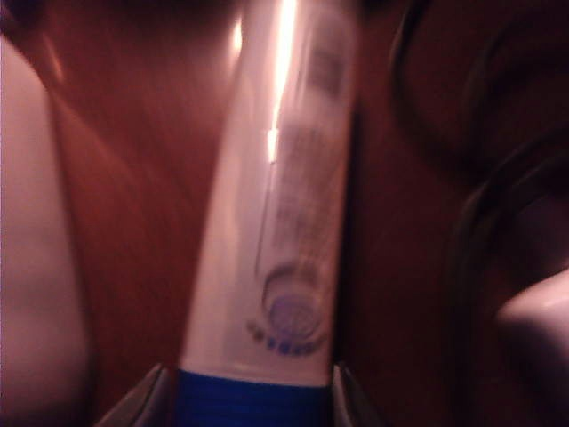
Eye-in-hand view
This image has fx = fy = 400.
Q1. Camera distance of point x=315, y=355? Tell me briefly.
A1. I'd say 97 millimetres.

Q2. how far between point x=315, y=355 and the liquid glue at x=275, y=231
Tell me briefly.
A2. Estimated: 31 millimetres.

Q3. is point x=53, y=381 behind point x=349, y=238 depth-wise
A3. No

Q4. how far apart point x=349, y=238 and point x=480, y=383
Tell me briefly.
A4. About 59 millimetres apart.

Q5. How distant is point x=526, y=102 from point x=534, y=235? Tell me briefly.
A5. 51 millimetres

